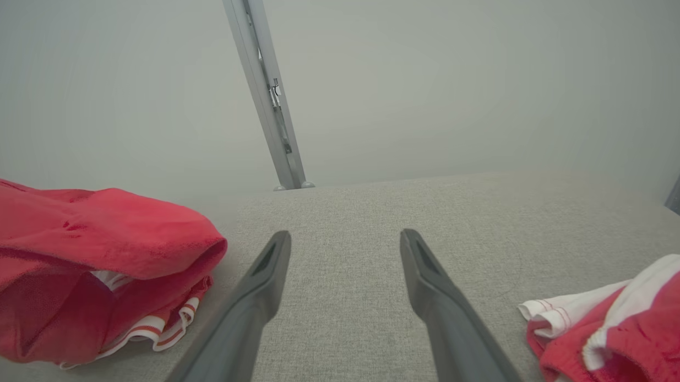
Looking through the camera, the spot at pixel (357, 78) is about 0.615m away.
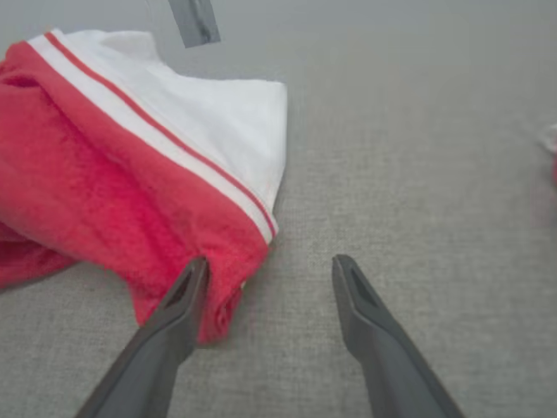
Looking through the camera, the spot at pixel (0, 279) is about 0.146m away.
